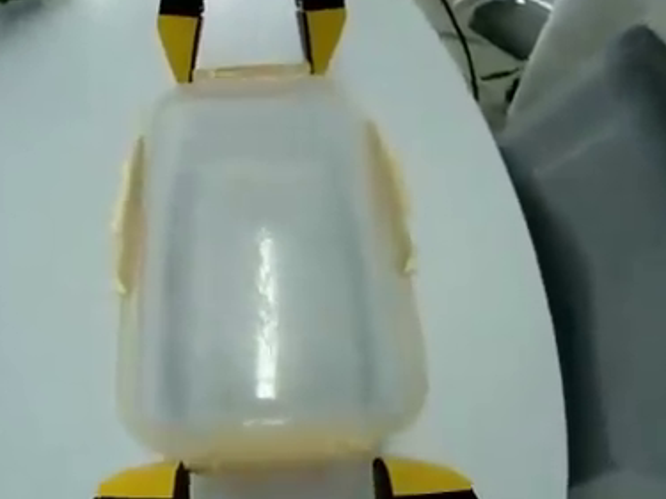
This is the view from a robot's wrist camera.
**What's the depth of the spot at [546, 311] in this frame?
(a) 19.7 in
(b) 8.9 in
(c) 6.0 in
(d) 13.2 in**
b

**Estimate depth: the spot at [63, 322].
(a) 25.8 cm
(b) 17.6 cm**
b

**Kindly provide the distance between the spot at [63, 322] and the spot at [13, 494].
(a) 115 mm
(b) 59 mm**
a

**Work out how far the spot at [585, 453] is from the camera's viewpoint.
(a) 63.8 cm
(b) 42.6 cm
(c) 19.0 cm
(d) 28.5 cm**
c

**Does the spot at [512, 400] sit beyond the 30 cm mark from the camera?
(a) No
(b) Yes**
a

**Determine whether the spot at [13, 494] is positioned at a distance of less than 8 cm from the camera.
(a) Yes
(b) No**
b

